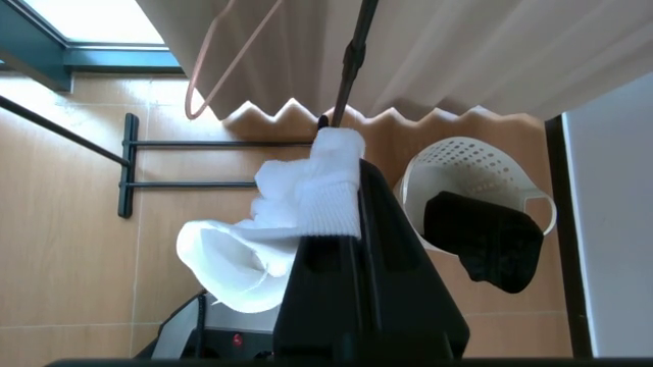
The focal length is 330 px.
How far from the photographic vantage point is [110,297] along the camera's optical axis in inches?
44.93

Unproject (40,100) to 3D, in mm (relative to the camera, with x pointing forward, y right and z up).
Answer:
(1264, -1108, 320)

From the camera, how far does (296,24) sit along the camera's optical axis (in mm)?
791

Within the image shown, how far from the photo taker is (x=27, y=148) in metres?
1.221

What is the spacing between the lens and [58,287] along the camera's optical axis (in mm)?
1132

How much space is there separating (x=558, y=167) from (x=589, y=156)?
0.434 feet

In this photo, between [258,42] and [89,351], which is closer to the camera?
[258,42]

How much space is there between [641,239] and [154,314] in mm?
1644

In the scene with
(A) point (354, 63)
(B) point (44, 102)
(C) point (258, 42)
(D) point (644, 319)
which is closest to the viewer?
(A) point (354, 63)

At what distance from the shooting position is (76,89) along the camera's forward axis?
1.277 meters

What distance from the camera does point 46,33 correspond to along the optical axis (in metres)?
1.158

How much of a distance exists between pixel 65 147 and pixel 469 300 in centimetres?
166.4

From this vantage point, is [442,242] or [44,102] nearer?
[442,242]

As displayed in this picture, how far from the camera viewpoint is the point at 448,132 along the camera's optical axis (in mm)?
1366

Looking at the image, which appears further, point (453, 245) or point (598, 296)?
point (598, 296)

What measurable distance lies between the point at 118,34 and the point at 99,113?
314 mm

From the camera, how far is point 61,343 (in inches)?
43.31

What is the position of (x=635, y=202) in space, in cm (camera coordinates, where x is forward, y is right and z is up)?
(105.2, 101.6, -6.6)

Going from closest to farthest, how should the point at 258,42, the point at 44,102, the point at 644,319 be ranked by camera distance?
the point at 258,42
the point at 644,319
the point at 44,102

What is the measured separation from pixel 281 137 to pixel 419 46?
2.166ft

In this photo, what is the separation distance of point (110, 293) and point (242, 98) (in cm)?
83.8

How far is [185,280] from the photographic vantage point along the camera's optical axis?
1174 millimetres

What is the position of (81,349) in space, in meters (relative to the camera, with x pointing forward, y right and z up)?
(1.102, -0.828, -0.572)
